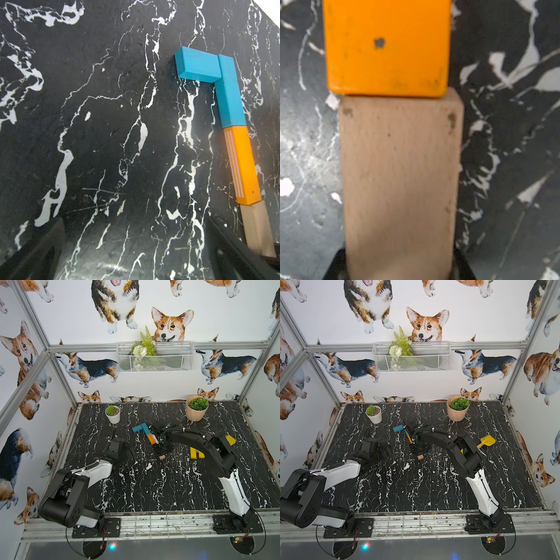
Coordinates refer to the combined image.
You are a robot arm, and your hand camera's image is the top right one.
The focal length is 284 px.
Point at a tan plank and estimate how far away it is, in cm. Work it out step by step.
Pixel: (398, 178)
Opposite edges: (344, 225), (455, 219)
Apparent size = √((455 − 344)² + (225 − 219)²) = 111 px
Actual size ≈ 2.8 cm
Distance from the camera = focal length × actual size / apparent size = 284 × 2.8 / 111 = 7.2 cm
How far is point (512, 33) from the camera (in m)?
0.075
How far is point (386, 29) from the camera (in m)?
0.061
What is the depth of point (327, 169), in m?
0.091
